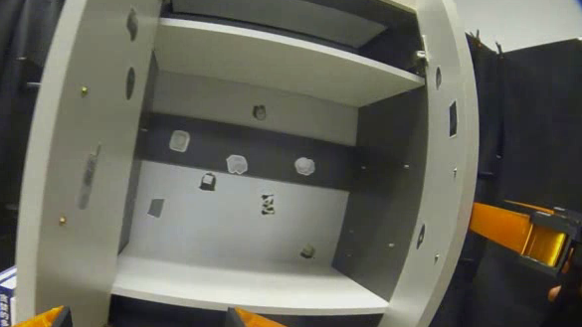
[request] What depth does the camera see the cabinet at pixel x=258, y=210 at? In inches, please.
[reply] 27.3 in
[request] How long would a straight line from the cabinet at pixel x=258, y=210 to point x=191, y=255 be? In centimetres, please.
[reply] 18.3 cm
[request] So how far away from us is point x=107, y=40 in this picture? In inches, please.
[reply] 7.6 in
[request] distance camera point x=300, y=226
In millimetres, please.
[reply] 727 mm
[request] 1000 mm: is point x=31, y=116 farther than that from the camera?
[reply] no
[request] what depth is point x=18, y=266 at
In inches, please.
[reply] 4.7 in
